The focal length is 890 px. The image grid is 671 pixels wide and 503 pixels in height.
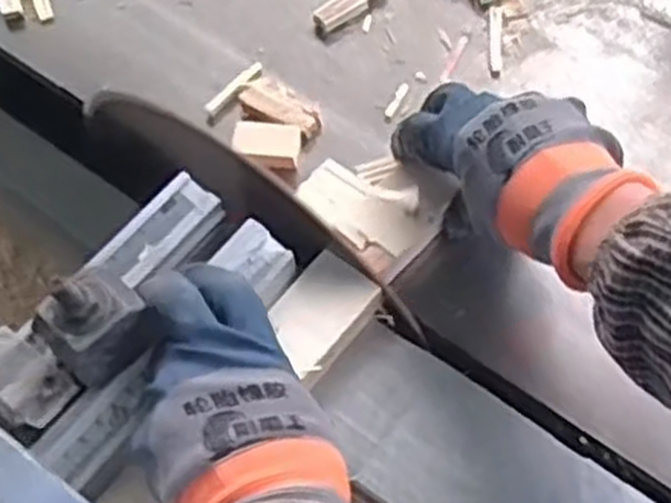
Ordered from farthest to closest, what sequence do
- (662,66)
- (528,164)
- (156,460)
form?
(662,66) → (528,164) → (156,460)

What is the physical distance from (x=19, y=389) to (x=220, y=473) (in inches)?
4.67

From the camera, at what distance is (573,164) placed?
0.435 metres

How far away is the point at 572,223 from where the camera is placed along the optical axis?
0.413 metres

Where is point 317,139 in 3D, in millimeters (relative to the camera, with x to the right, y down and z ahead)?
(-10, -70, 584)

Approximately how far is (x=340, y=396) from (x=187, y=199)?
0.134m

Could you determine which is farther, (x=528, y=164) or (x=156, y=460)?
(x=528, y=164)

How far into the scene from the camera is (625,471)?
46.6cm

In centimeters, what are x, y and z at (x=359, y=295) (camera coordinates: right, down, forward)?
(1.4, 2.5, 49.5)

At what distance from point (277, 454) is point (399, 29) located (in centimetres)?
34.2

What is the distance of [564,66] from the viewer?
0.599 meters

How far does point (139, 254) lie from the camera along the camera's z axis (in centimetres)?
48.8

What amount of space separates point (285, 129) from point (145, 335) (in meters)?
0.187

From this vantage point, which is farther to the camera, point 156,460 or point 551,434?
point 551,434

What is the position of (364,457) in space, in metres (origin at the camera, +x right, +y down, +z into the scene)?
(0.016, 0.111, 0.475)

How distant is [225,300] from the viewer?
432mm

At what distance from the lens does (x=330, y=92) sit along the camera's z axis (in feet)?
1.967

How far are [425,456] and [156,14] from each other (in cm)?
36.1

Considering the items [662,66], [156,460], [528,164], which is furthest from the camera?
[662,66]

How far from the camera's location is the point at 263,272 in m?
0.481

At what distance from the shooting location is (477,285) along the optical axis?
1.938 feet

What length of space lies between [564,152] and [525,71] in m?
0.173

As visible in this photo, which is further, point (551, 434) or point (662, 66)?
point (662, 66)
